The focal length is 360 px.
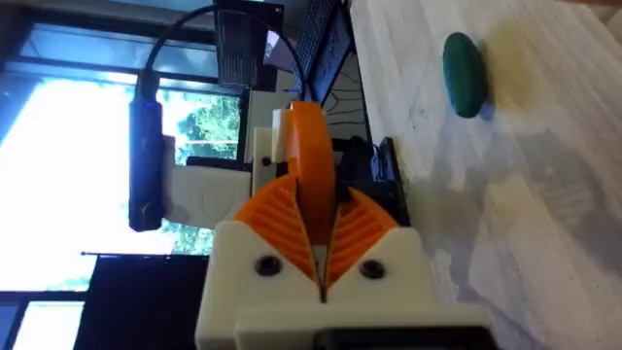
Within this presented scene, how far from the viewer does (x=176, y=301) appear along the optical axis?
172.0cm

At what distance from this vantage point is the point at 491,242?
0.30 m

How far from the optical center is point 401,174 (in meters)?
0.49

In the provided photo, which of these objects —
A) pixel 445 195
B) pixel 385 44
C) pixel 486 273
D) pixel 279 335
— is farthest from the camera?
pixel 385 44

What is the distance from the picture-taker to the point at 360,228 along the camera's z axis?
16.8 centimetres

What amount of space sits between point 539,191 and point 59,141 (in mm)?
3354

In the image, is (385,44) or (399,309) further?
(385,44)

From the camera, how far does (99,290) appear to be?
1.70 m

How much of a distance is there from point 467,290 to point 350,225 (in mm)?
218

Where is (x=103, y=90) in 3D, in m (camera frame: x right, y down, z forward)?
(-1.861, -0.693, 3.120)

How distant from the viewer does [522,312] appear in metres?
0.26

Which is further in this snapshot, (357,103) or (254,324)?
(357,103)

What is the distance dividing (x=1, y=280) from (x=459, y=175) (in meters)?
2.84

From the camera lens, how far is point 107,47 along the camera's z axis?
310.1 centimetres

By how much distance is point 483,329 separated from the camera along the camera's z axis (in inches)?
4.22

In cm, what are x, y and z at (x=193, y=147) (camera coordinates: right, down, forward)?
(-112.3, -20.7, 329.2)

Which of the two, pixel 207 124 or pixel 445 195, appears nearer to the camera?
pixel 445 195

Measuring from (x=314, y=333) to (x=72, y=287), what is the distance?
274.7 cm

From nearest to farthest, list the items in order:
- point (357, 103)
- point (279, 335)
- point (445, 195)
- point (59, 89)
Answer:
point (279, 335), point (445, 195), point (357, 103), point (59, 89)

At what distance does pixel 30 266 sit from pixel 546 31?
2.92m

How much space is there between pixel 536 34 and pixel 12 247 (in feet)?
9.87

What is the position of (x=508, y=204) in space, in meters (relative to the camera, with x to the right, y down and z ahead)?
(0.154, 0.028, 0.283)

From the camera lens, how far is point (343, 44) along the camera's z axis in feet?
3.01
